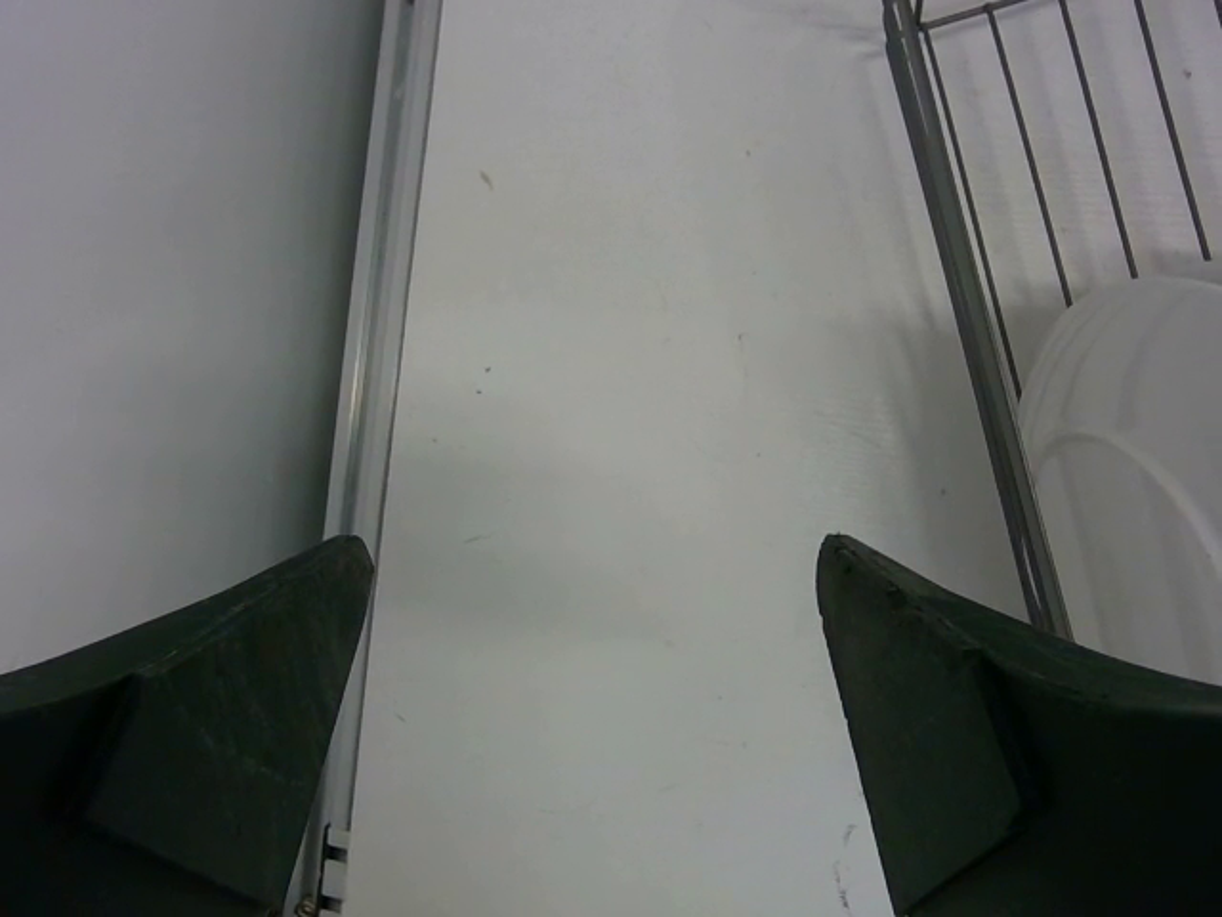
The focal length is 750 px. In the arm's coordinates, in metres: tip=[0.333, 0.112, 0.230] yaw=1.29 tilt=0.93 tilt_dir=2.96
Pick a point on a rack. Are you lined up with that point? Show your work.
Rack: at (1100, 142)
Spot straight below the gripper: (670, 518)
Offset right in the picture ~ 0.203 m
Offset up in the picture ~ 0.174 m
Picture right, in the arm's axes = (cos(yaw), sin(yaw)) = (cos(1.29), sin(1.29)) = (0.277, 0.961)
Picture up, in the arm's axes = (-sin(yaw), cos(yaw)) = (-0.961, 0.277)
Move = offset right * picture right + offset up * picture up = 0.203 * (0.277, 0.961) + 0.174 * (-0.961, 0.277) = (-0.111, 0.243) m
New position = tip + move = (0.333, 0.112) + (-0.111, 0.243) = (0.222, 0.355) m
Length of the move = sqrt((-0.111)**2 + 0.243**2) = 0.267 m
Lined up (within 0.02 m)? 0.267 >= 0.02, so no
